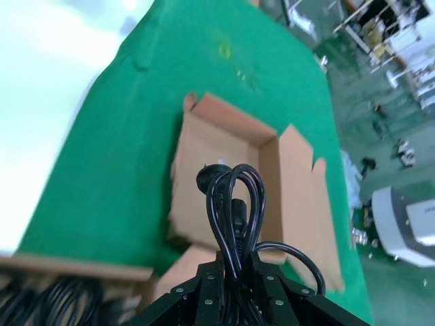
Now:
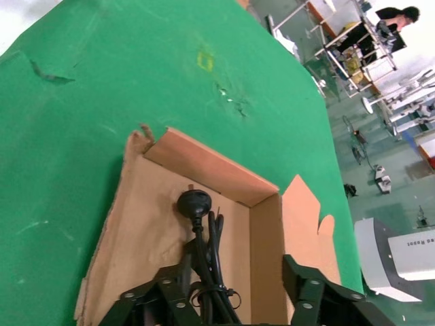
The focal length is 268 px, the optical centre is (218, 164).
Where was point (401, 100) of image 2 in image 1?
[429, 71]
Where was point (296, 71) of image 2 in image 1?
[298, 52]
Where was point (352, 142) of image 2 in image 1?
[373, 118]
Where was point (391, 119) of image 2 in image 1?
[419, 93]
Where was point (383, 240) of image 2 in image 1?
[400, 207]
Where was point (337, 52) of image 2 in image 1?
[358, 26]
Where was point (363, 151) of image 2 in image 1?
[384, 126]
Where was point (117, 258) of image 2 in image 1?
[183, 164]
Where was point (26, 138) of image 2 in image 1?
[133, 101]
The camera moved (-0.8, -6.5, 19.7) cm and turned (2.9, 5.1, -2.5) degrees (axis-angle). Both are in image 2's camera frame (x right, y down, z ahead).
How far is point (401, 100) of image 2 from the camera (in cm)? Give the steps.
Same point in image 1: (429, 71)
Lens distortion: small
With the camera's turn undone = (429, 71) rotated by (-2.9, -5.1, 2.5) degrees = (393, 99)
Disparity in x = 393 - 401 = -8 px, too small to triangulate
Estimated depth: about 484.6 cm
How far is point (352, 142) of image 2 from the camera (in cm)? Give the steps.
Same point in image 1: (373, 118)
Lens distortion: small
With the camera's turn undone = (373, 118) rotated by (-2.9, -5.1, 2.5) degrees = (343, 140)
Disparity in x = 343 - 352 = -9 px, too small to triangulate
Estimated depth: about 342.9 cm
